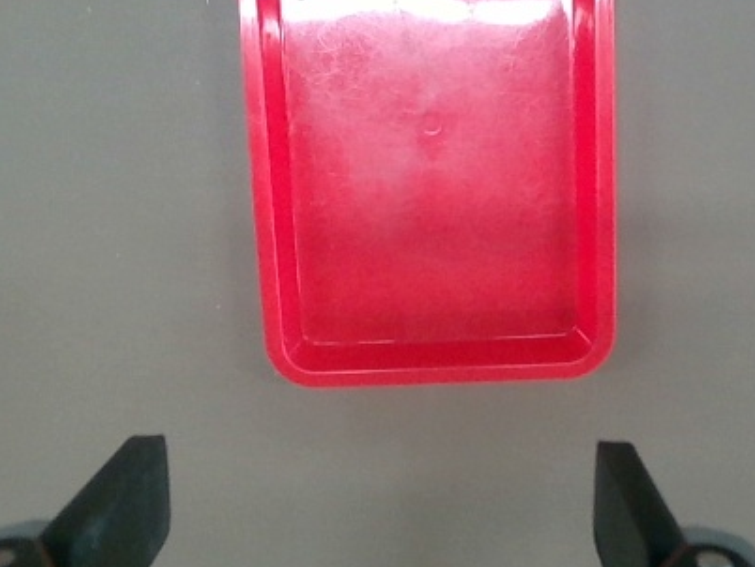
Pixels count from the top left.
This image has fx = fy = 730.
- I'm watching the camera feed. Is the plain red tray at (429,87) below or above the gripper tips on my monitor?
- above
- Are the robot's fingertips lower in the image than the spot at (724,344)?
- yes
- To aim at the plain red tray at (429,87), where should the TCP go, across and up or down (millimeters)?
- right: 9 mm; up: 94 mm
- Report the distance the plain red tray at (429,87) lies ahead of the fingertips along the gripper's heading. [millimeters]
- 399 mm
